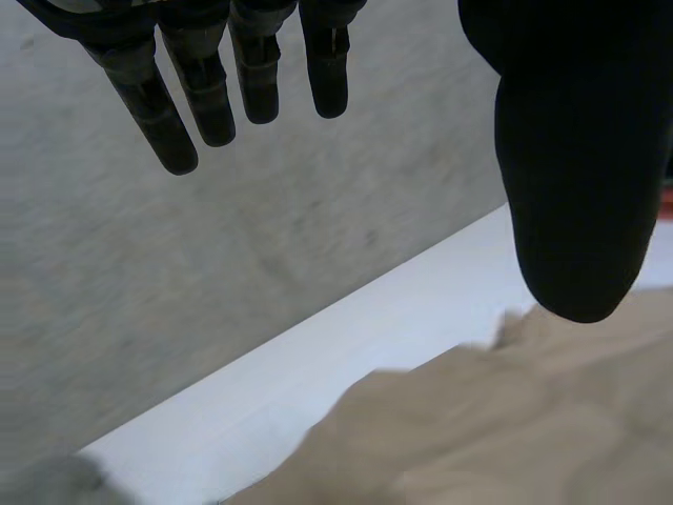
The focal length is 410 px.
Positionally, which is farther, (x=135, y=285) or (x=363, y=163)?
(x=363, y=163)

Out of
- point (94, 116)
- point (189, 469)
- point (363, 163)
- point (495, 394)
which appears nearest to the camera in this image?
point (495, 394)

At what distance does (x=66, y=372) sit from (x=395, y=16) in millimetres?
758

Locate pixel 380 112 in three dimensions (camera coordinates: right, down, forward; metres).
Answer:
(0.075, -0.253, 0.722)

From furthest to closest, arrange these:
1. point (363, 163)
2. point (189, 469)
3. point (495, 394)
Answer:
1. point (363, 163)
2. point (189, 469)
3. point (495, 394)

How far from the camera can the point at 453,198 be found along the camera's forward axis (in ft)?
2.676

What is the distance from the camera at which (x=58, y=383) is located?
0.540 meters

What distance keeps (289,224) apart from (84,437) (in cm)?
41.5

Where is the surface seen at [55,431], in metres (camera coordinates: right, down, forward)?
(-0.375, 0.233, 0.543)

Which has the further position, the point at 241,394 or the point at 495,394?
the point at 241,394

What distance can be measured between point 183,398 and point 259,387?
13.5 cm

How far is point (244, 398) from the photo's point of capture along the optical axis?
51.9 cm

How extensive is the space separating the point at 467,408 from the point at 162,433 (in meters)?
0.380

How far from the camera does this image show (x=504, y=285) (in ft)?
1.767

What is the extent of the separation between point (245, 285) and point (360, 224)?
0.736ft

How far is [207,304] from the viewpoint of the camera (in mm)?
619

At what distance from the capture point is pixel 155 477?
0.434 m

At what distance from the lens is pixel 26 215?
0.507 meters

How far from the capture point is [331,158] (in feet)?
2.258

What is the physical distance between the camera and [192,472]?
41.6 cm

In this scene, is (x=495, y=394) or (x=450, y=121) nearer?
(x=495, y=394)

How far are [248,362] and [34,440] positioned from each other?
0.287 metres

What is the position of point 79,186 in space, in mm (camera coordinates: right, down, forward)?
(-334, -90, 529)
